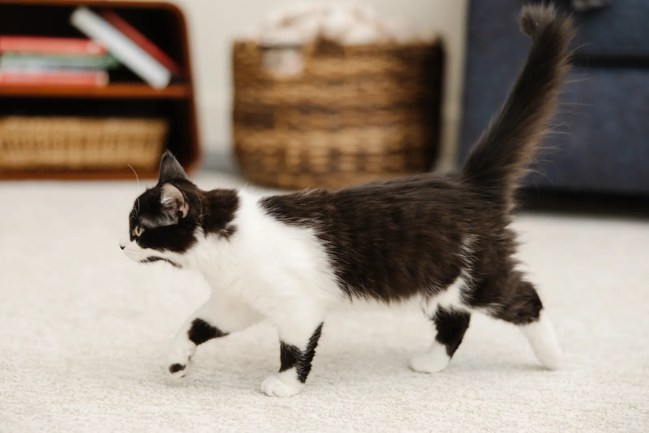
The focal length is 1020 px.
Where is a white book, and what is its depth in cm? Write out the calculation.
Pixel: (121, 47)
Opposite edges: (74, 11), (167, 84)
Apparent size = sqrt((167 - 74)**2 + (84 - 11)**2) = 118 px
Actual size ~ 22.0 cm
Distance from the camera = focal length * actual size / apparent size = 1020 * 22.0 / 118 = 190.2 cm
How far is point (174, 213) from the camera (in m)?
1.02
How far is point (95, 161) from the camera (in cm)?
195.7
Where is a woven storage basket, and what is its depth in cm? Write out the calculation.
Pixel: (338, 113)
Opposite edges: (233, 127), (439, 102)
Apparent size = sqrt((439 - 233)**2 + (127 - 102)**2) = 208 px
Actual size ~ 37.6 cm
Distance from the camera = focal length * actual size / apparent size = 1020 * 37.6 / 208 = 184.4 cm
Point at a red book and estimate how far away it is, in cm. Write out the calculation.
Pixel: (142, 42)
Opposite edges: (104, 11), (180, 72)
Apparent size = sqrt((180 - 104)**2 + (72 - 11)**2) = 97 px
Actual size ~ 18.5 cm
Distance from the camera = focal length * actual size / apparent size = 1020 * 18.5 / 97 = 194.5 cm
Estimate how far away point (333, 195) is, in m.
1.08
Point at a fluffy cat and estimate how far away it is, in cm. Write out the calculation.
Pixel: (363, 240)
Opposite edges: (133, 259), (512, 194)
Apparent size = sqrt((512 - 133)**2 + (259 - 194)**2) = 385 px
Actual size ~ 40.1 cm
Distance from the camera = focal length * actual size / apparent size = 1020 * 40.1 / 385 = 106.2 cm
